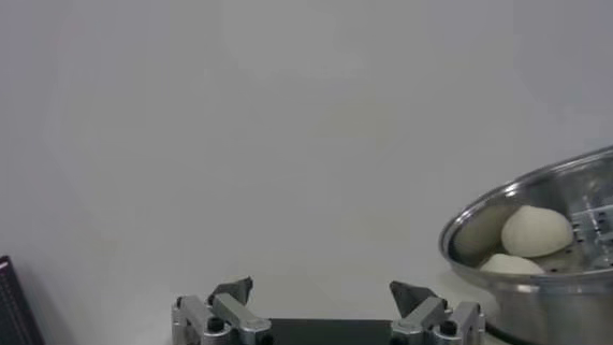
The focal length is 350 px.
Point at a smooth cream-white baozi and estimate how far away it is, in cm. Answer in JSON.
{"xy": [537, 230], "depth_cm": 42.4}
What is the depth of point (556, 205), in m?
0.452
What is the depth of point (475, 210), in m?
0.463
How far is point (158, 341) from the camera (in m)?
0.623
